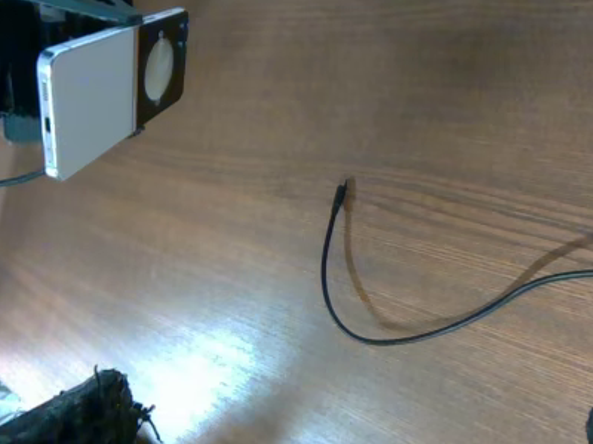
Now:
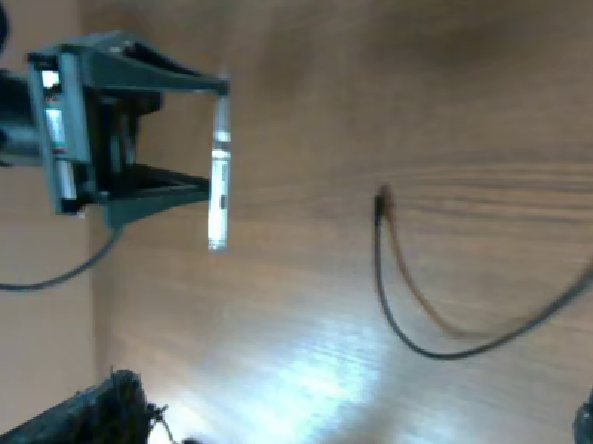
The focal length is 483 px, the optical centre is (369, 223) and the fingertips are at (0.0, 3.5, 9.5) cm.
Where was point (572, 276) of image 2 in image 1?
[500, 288]
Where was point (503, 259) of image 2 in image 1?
[443, 264]
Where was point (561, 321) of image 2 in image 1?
[479, 326]
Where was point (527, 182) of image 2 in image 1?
[479, 202]
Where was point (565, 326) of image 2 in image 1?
[482, 331]
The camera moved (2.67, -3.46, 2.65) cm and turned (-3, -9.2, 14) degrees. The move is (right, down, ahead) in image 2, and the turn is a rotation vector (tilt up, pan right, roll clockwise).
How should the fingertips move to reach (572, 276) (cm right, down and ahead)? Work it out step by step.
Same point in image 1: (500, 288)
Lens distortion: small
Without the rotation = (500, 288) rotated by (3, 9.2, -14) degrees = (596, 221)
Parallax in y = 221 - 276 = -55 px
Pixels from centre = 221 - 223 = -2 px
Depth = (focal length · move down - pixels from centre · move ahead) / parallax = (483 · (-3.46) - (-2) · 2.65) / (-55) = (-1671.18 - (-5.3)) / (-55) = -1665.88 / (-55) = 30.3 cm
Right of the camera = (x - centre x) · depth / focal length = (572 - 369) · 30.3 / 483 = 12.7 cm
Down from the camera = (y - centre y) · depth / focal length = (276 - 223) · 30.3 / 483 = 3.3 cm
Offset = (right, down, depth) - fingertips = (12.7, 3.3, 30.3) - (0.0, 3.5, 9.5) = (12.7, -0.2, 20.8) cm
Would closing now pinch that exact spot? no
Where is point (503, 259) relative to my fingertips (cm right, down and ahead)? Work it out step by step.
Same point in image 1: (443, 264)
Lens distortion: small
Without the rotation = (443, 264) rotated by (3, 9.2, -14) degrees = (529, 210)
Parallax in y = 210 - 259 = -49 px
Pixels from centre = 210 - 223 = -13 px
Depth = (focal length · move down - pixels from centre · move ahead) / parallax = (483 · (-3.46) - (-13) · 2.65) / (-49) = (-1671.18 - (-34.45)) / (-49) = -1636.73 / (-49) = 33.4 cm
Right of the camera = (x - centre x) · depth / focal length = (503 - 369) · 33.4 / 483 = 9.3 cm
Down from the camera = (y - centre y) · depth / focal length = (259 - 223) · 33.4 / 483 = 2.5 cm
Offset = (right, down, depth) - fingertips = (9.3, 2.5, 33.4) - (0.0, 3.5, 9.5) = (9.3, -1.0, 23.9) cm
Would closing now pinch that exact spot? no
